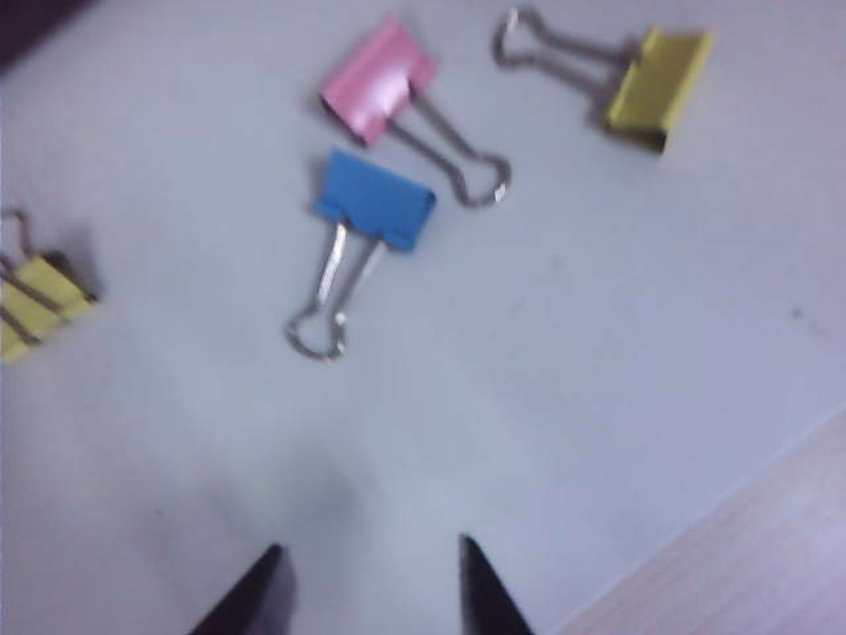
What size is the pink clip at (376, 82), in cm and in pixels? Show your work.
Physical size: about 2.6 cm
Edge pixels: (341, 120), (415, 42)
Apparent size = sqrt((415 - 341)^2 + (120 - 42)^2) = 108 px
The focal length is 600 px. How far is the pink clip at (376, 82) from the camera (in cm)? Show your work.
Depth = focal length * physical size / apparent size = 600 * 2.6 / 108 = 14.4 cm
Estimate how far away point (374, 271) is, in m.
0.148
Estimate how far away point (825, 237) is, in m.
0.141
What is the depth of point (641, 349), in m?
0.142
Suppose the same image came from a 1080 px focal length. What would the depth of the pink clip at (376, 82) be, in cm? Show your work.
Depth = focal length * physical size / apparent size = 1080 * 2.6 / 108 = 26.0 cm
